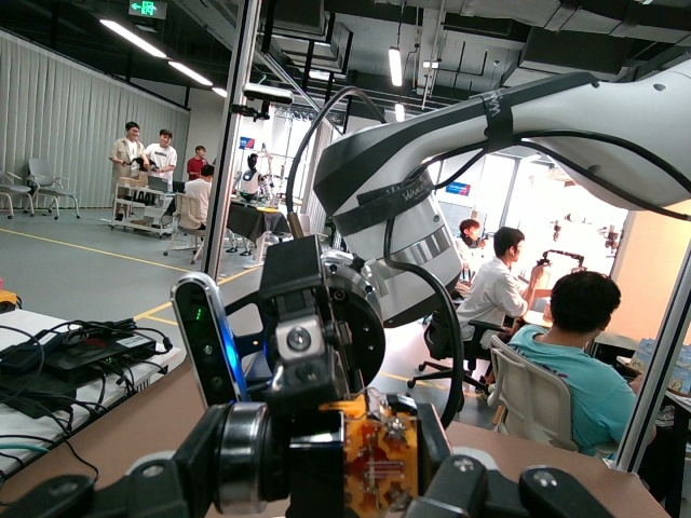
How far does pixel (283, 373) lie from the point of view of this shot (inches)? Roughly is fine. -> Somewhere near 7 in.
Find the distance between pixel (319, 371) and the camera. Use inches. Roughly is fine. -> Maybe 6 in.
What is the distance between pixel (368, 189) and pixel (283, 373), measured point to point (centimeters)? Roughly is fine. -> Around 21 cm.
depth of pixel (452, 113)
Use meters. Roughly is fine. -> Its depth is about 0.34 m.
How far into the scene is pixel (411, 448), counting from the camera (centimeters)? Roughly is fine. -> I'd say 13 cm.
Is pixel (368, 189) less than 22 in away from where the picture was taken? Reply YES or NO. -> YES
